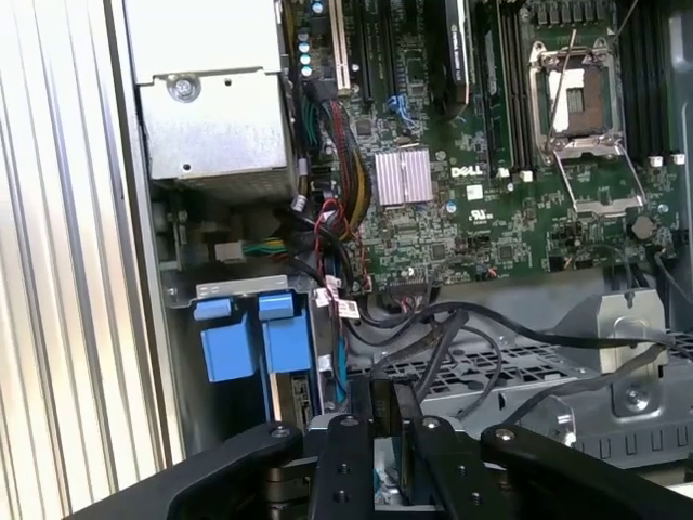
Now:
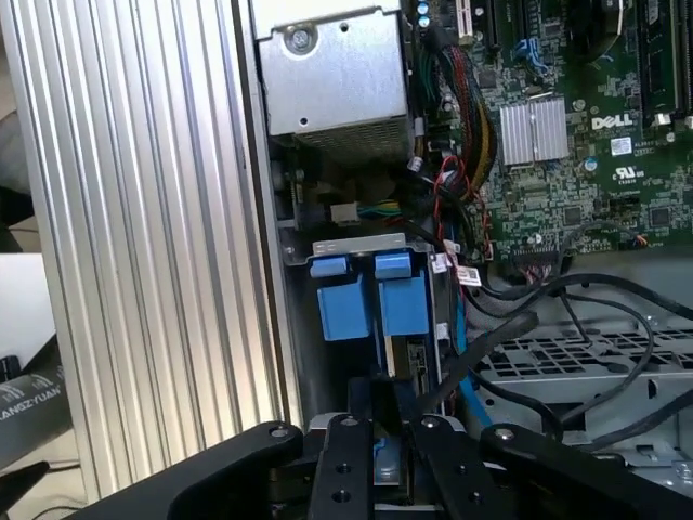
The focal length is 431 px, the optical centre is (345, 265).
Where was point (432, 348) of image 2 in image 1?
[315, 382]
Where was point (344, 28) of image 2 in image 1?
[228, 83]
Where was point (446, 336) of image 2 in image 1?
[329, 367]
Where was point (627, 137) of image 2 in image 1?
[479, 184]
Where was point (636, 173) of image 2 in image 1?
[486, 216]
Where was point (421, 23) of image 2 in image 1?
[304, 72]
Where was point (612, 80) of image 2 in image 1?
[465, 137]
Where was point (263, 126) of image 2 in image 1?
[144, 169]
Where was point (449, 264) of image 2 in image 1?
[331, 299]
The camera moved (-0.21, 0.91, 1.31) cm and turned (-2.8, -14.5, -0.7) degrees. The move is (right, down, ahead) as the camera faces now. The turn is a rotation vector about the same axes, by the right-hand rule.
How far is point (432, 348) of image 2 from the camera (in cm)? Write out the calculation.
Match in image 1: (315, 382)
Lens distortion: small
With the camera's turn undone = (315, 382) rotated by (2.8, 14.5, 0.7) degrees = (423, 361)
Disparity in y = 361 - 348 = 13 px
Pixels from centre = 361 - 265 = 96 px
Depth = (focal length × move down - pixels from centre × move ahead) / disparity = (431 × 0.91 - 96 × 1.31) / 13 = (392.21 - 125.76) / 13 = 266.45 / 13 = 20.5 cm
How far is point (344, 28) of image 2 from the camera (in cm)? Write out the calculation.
Match in image 1: (228, 83)
Lens distortion: small
With the camera's turn undone = (228, 83) rotated by (2.8, 14.5, 0.7) degrees = (341, 64)
Disparity in y = 64 - 28 = 36 px
Pixels from centre = 64 - 265 = -201 px
Depth = (focal length × move down - pixels from centre × move ahead) / disparity = (431 × 0.91 - (-201) × 1.31) / 36 = (392.21 - (-263.31)) / 36 = 655.52 / 36 = 18.2 cm
